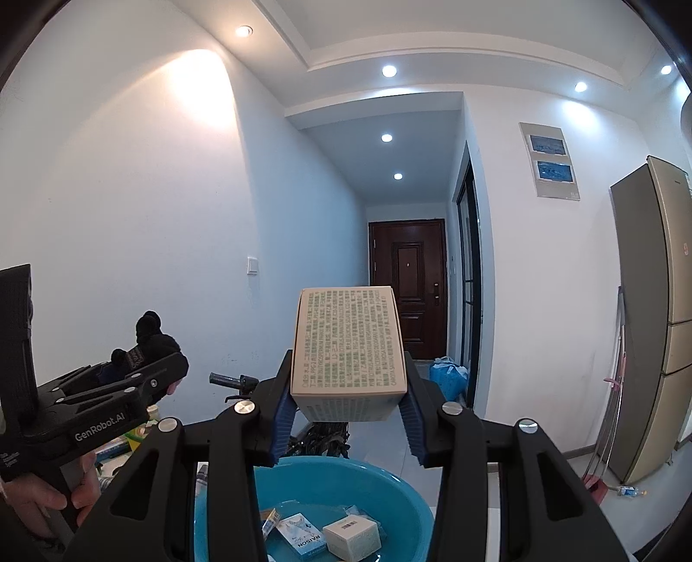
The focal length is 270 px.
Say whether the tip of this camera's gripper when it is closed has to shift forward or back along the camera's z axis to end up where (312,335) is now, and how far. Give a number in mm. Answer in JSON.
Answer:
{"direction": "back", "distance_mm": 32}

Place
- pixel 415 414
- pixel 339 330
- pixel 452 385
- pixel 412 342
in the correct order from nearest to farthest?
pixel 415 414 < pixel 339 330 < pixel 452 385 < pixel 412 342

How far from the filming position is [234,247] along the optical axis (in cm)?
121.1

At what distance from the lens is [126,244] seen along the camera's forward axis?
2.119ft

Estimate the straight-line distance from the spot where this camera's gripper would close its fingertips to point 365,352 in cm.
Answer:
3.9

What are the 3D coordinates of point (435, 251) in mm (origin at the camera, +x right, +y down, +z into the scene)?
(1368, -564, 3812)

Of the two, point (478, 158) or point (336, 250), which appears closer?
point (478, 158)

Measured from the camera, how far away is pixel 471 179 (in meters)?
2.04

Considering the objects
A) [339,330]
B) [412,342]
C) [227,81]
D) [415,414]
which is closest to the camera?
[415,414]

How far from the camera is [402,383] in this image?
0.09 metres

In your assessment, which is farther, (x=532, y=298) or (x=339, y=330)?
(x=532, y=298)

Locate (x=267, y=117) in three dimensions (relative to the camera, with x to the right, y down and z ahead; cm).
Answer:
(-48.6, -109.0, 138.6)

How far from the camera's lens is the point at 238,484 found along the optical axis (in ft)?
0.14

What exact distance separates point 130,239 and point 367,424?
2.09 meters

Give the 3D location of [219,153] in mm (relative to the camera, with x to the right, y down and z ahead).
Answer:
(-592, -641, 1038)

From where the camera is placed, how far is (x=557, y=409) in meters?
1.06

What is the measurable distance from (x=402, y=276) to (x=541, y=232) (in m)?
2.87

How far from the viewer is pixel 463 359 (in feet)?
8.69

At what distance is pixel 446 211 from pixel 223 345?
3.49 m

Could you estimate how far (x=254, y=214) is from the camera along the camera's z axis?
135.8cm

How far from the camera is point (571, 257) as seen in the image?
1058 mm

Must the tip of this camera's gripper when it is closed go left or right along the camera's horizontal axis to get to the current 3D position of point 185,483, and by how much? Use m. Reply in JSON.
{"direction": "left", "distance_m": 0.044}

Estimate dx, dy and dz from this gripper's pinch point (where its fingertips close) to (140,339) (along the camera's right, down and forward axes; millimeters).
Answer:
(-160, 3, 31)

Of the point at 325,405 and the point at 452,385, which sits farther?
the point at 452,385

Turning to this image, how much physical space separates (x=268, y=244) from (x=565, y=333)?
1786mm

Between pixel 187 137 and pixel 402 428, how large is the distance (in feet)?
7.79

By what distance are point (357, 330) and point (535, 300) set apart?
4.740ft
